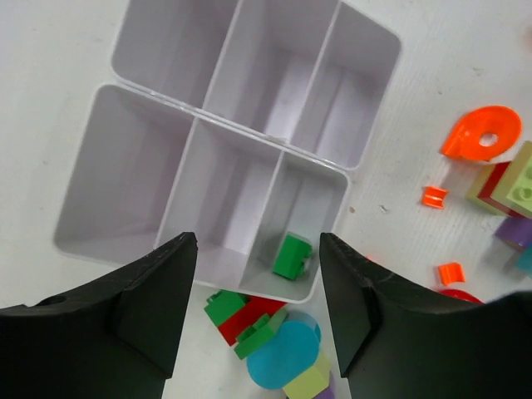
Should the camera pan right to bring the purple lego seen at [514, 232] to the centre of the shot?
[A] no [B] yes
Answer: [B] yes
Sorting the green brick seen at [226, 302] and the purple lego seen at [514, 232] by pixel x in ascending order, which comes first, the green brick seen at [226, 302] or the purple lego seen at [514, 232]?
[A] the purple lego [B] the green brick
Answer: [B] the green brick
